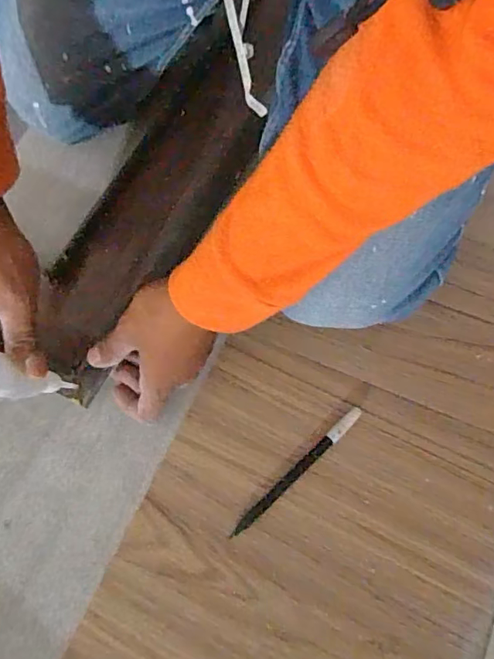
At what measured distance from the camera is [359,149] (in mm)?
251

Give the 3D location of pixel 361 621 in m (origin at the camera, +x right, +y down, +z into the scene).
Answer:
(0.088, 0.224, 0.381)

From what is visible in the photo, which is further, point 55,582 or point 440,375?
point 440,375

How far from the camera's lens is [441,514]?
1.316 feet

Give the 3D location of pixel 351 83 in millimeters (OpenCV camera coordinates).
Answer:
(51, -120, 246)

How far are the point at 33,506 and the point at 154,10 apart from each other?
0.420 meters

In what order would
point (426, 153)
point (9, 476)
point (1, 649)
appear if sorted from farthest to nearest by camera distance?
point (9, 476), point (1, 649), point (426, 153)

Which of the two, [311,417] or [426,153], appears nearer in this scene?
[426,153]

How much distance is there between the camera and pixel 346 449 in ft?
1.388

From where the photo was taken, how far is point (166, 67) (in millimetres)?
460

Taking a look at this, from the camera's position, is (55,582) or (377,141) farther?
(55,582)

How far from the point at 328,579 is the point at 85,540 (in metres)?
0.199

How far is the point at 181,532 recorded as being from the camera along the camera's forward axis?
0.409 metres

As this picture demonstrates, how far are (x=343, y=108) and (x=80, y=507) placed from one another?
0.363 metres

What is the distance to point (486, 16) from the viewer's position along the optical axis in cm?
19.8

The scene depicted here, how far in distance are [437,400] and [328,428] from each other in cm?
10.0

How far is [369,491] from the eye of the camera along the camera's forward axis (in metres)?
0.411

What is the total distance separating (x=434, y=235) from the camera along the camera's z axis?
357 millimetres

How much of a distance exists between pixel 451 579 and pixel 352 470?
4.25 inches

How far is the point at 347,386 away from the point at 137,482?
7.79 inches

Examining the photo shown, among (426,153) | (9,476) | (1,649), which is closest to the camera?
(426,153)

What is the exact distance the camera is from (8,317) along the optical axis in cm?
34.6

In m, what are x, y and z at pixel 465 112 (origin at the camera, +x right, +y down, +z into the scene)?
(0.097, -0.097, 0.225)
